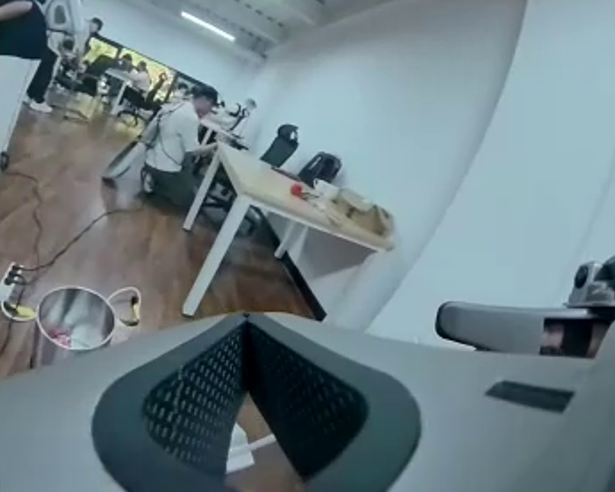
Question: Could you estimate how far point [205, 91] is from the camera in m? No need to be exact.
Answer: 1.9 metres

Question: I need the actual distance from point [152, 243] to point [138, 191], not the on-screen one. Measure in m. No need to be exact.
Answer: 0.8 metres

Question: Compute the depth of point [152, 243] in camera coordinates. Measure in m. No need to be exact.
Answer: 1.6 metres

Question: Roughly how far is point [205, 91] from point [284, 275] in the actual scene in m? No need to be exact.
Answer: 1.7 metres

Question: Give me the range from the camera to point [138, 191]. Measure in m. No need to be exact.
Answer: 2.0 metres

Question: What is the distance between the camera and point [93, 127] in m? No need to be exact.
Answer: 2.5 metres

